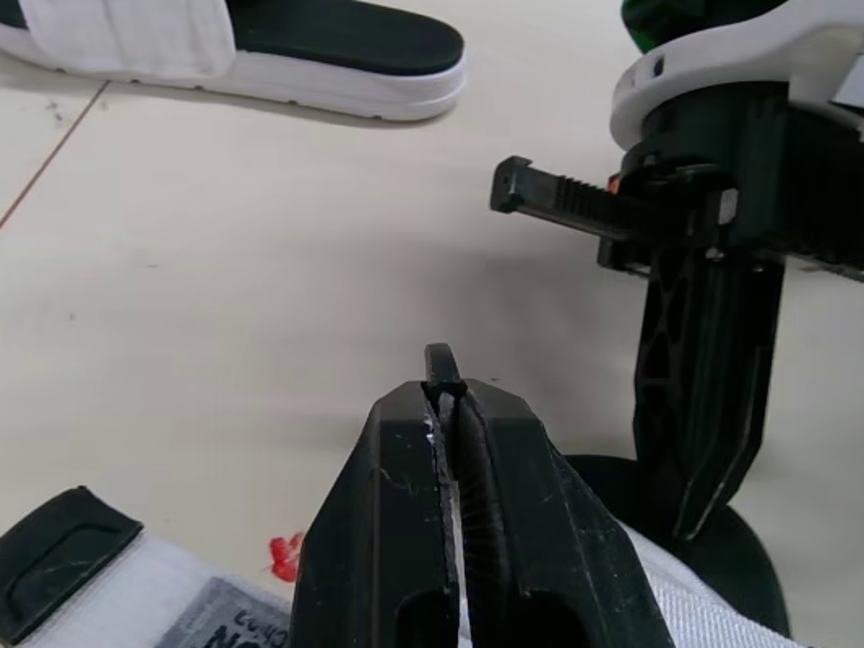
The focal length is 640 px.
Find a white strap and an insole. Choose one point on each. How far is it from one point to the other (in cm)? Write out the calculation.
White strap: at (156, 20), depth ≈ 29.3 cm
Insole: at (423, 36), depth ≈ 32.6 cm
Offset in the image plane ≈ 12.6 cm
Depth offset = 32.6 - 29.3 = 3.3 cm
Total distance = √(offset in the image plane² + depth offset²) = √(12.6² + 3.3²) = 13.0 cm
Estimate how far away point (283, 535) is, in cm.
17.2
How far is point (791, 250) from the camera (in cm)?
14.2
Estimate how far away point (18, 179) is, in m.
0.267
